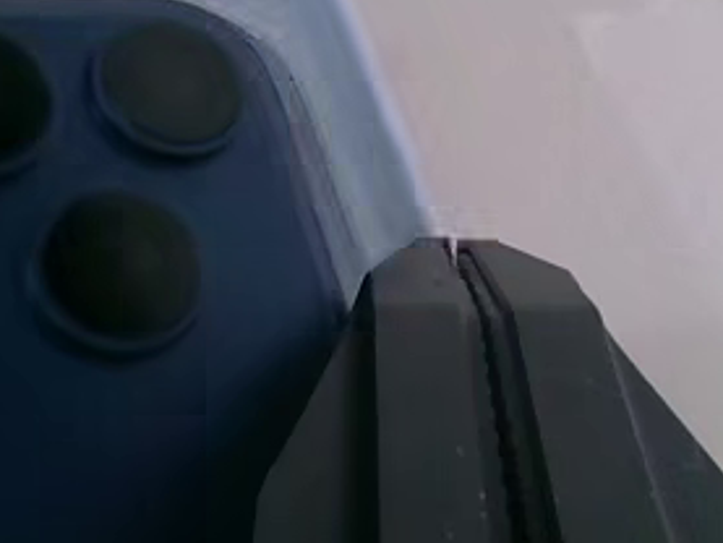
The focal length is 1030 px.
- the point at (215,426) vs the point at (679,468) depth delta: 0.020 m
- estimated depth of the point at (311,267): 0.100 m
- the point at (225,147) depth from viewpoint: 0.100 m
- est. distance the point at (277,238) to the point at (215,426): 0.020 m
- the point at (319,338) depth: 0.097 m
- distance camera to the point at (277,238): 0.099 m
